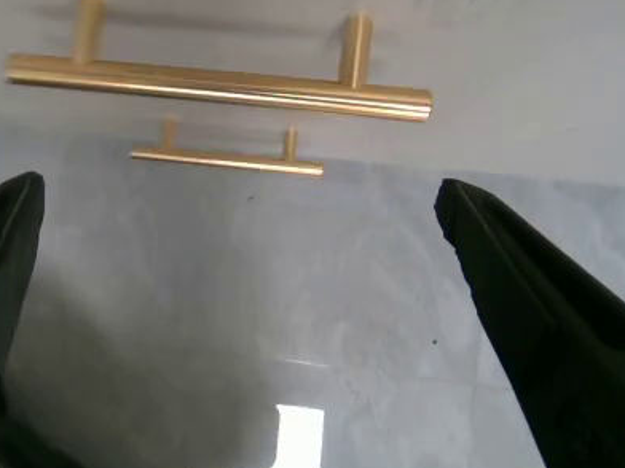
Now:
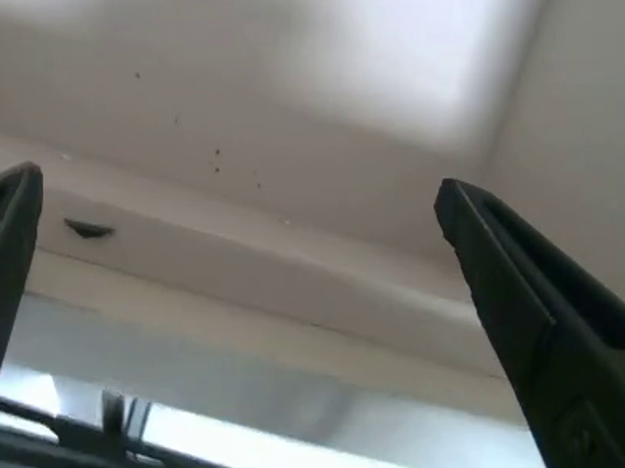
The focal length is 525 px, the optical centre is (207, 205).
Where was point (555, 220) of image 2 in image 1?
out of view
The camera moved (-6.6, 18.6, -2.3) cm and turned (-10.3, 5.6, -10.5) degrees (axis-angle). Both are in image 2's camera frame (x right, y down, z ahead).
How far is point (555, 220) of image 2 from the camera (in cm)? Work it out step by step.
Match in image 1: out of view, so can't triangulate
Depth by eye ≈ 20.9 cm
